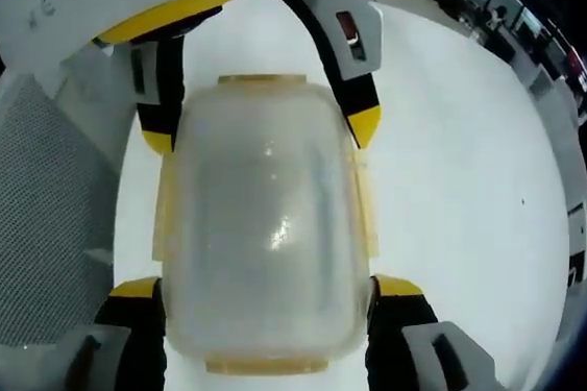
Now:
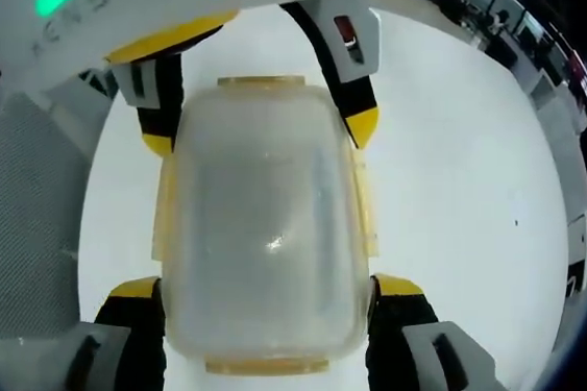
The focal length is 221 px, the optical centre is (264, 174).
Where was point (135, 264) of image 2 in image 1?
hidden
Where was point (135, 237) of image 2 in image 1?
hidden
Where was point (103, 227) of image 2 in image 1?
[145, 210]
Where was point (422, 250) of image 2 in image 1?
[451, 218]
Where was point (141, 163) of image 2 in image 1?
hidden
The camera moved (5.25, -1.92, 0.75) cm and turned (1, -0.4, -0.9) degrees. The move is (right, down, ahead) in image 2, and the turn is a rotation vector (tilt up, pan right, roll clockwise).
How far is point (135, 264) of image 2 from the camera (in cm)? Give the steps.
In image 1: hidden, so can't triangulate
Estimated depth ≈ 16.5 cm
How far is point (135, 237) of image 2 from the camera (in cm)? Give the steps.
In image 1: hidden, so can't triangulate
Estimated depth ≈ 17.5 cm
